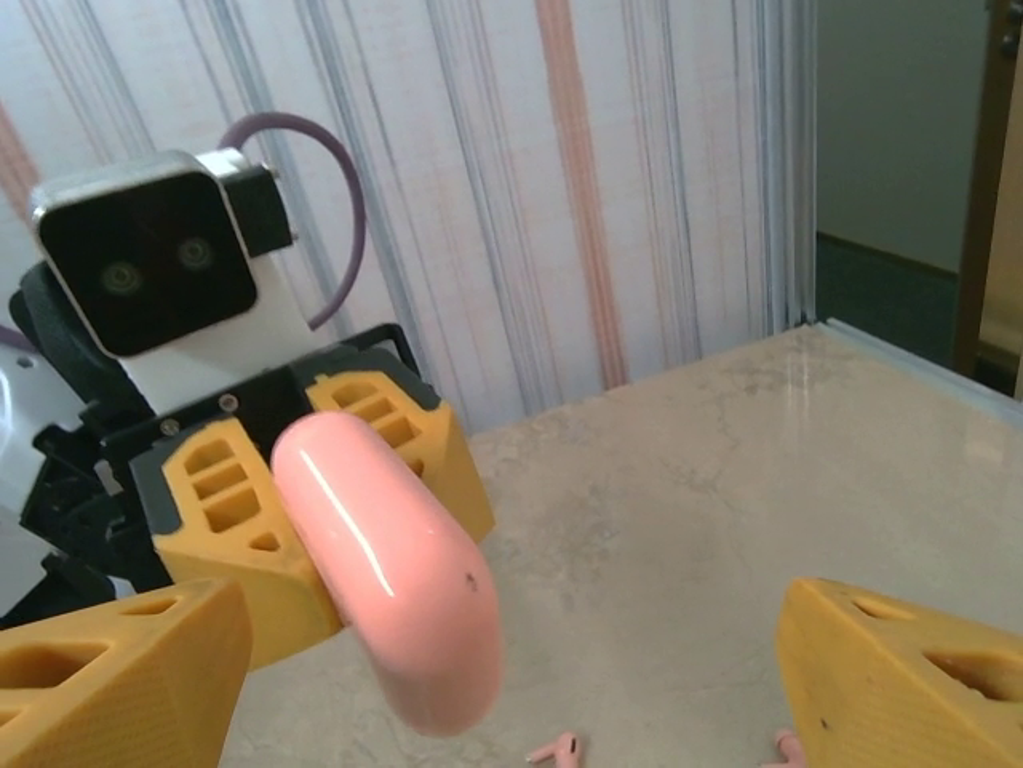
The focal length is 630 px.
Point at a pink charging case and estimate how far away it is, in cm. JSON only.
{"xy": [406, 576], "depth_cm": 9.1}
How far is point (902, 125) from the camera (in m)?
2.393
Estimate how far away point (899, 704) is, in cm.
6.7
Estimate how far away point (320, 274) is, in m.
0.663
